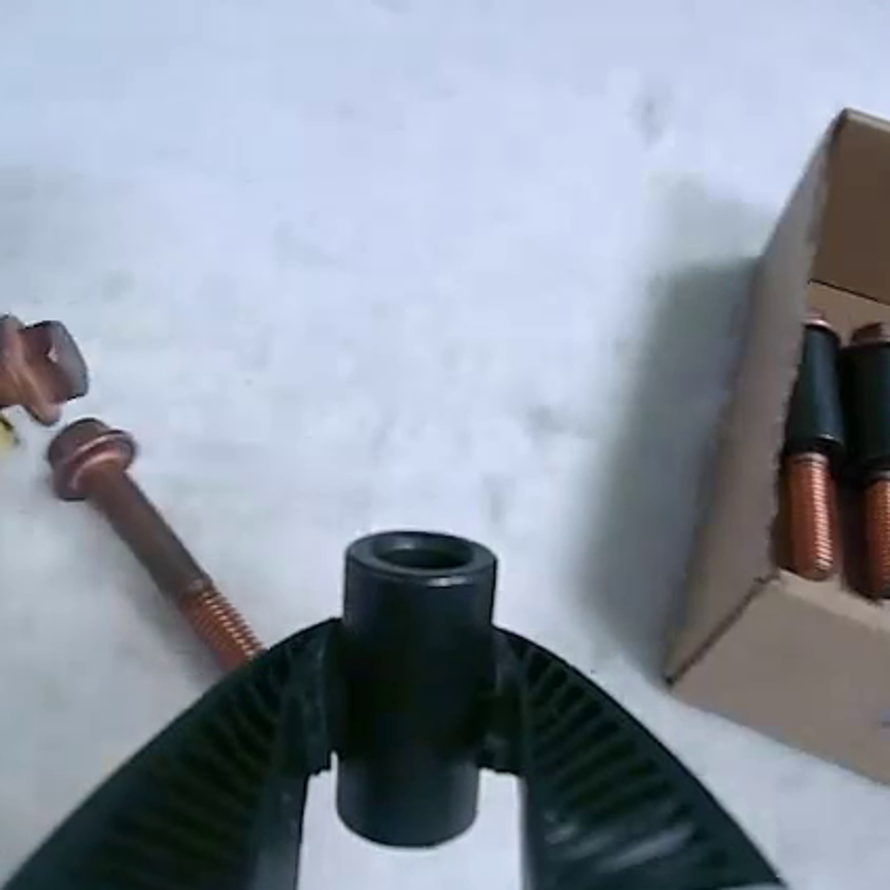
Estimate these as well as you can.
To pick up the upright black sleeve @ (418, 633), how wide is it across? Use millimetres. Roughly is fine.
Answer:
24
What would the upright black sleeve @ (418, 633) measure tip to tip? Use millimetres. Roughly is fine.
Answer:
42
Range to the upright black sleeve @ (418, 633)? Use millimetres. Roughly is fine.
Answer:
117
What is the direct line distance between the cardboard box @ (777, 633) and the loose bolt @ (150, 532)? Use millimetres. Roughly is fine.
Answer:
126
